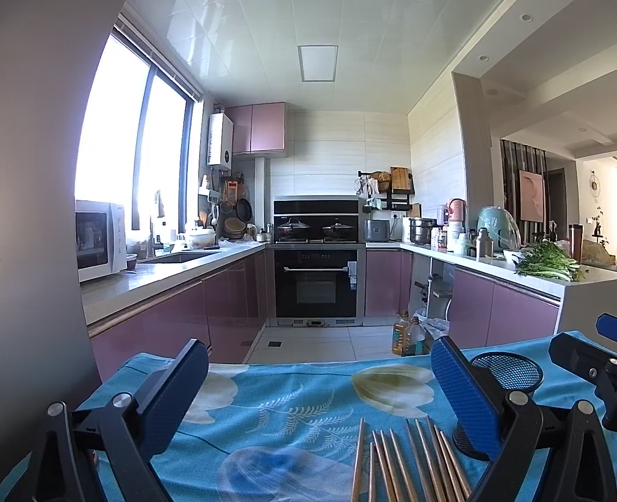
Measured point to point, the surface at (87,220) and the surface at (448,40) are 2.3 m apart.
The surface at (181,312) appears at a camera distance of 0.9 m.
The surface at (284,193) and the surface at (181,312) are 2.3 m apart.
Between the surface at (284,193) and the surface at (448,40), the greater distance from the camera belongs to the surface at (284,193).
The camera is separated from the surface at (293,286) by 2.5 m.
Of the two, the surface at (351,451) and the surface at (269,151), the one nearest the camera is the surface at (351,451).
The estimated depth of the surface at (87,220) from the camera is 0.6 m.
